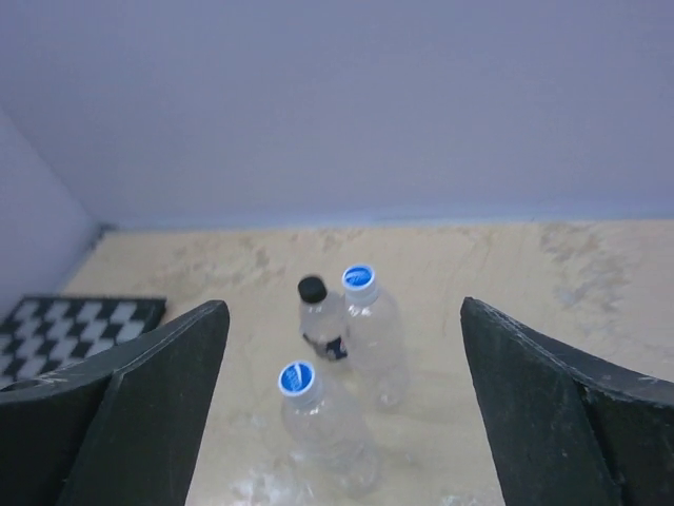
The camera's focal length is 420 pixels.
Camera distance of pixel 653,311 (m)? 0.511 m
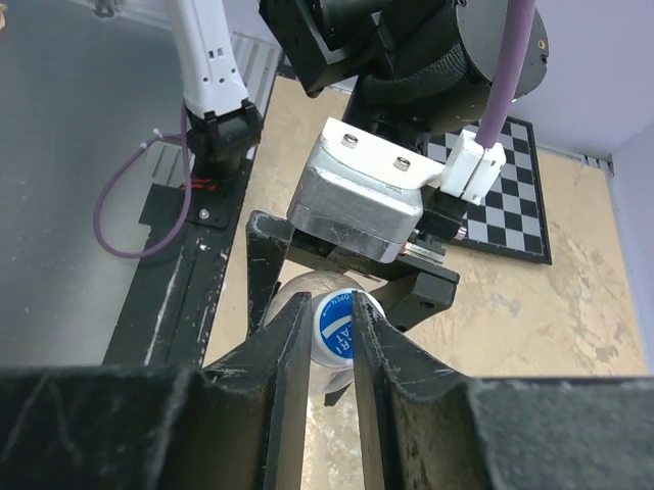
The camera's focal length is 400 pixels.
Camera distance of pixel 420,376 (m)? 0.074 m
